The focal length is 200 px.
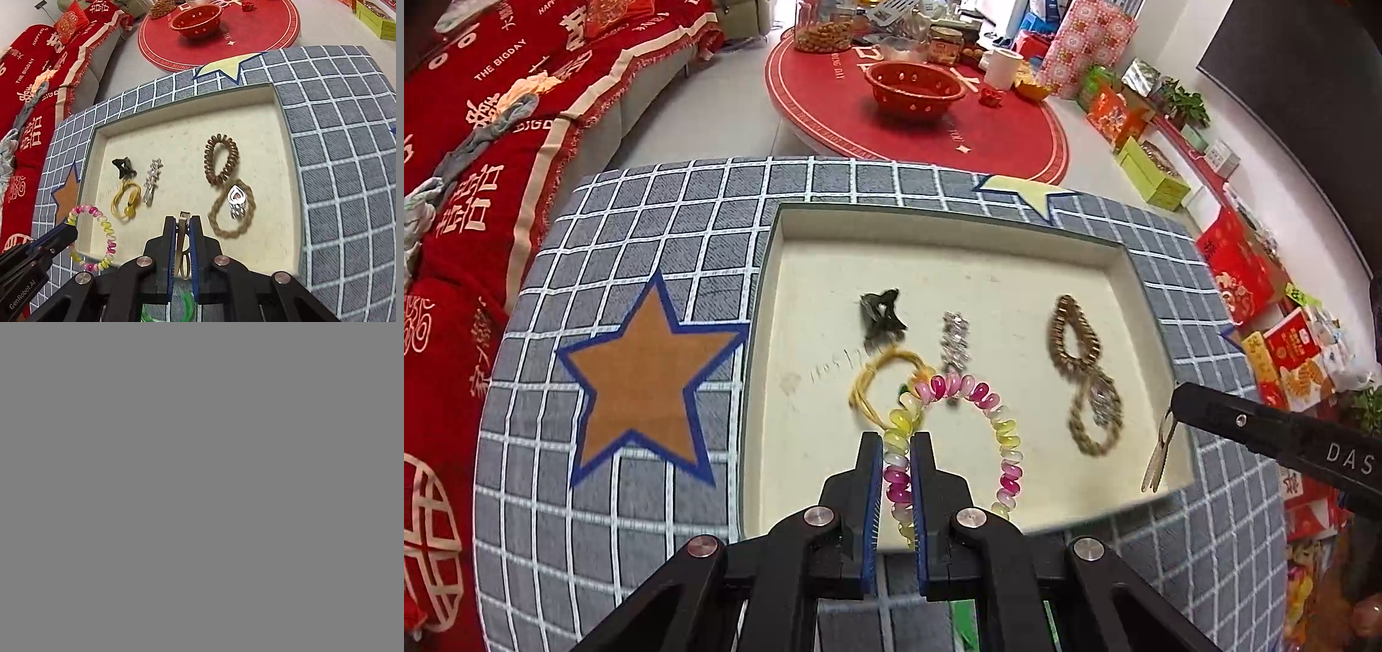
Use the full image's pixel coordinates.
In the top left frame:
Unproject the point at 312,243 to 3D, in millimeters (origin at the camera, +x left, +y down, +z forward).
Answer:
(-117, 79, 162)

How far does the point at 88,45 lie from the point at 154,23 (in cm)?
72.6

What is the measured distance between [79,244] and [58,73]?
1.30 meters

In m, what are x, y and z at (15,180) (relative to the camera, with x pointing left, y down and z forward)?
(0.910, 0.079, 0.679)

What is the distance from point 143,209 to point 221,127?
0.15 metres

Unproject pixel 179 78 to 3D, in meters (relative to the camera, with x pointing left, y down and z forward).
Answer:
(0.031, -0.146, 0.328)

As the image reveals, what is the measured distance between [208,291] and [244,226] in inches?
5.40

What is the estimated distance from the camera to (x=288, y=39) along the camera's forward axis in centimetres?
43.7

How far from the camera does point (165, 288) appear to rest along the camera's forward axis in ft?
0.21

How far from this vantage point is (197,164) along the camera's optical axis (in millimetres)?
241

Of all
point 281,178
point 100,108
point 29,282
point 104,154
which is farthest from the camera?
point 100,108

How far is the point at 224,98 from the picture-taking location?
0.24 meters

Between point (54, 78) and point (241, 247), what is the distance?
1.41m

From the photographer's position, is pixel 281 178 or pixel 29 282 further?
pixel 281 178

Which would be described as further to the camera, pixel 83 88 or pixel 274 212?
pixel 83 88

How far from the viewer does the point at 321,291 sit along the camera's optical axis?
5.42 inches

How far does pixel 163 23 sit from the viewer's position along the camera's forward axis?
72.3cm

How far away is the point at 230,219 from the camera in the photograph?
20.1 cm

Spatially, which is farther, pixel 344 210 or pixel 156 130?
pixel 156 130

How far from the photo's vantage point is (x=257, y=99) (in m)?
0.24

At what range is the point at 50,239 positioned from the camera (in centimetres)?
13.9

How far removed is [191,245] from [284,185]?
14.3cm

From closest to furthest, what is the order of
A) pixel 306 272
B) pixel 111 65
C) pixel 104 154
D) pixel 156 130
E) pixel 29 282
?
pixel 29 282, pixel 306 272, pixel 156 130, pixel 104 154, pixel 111 65
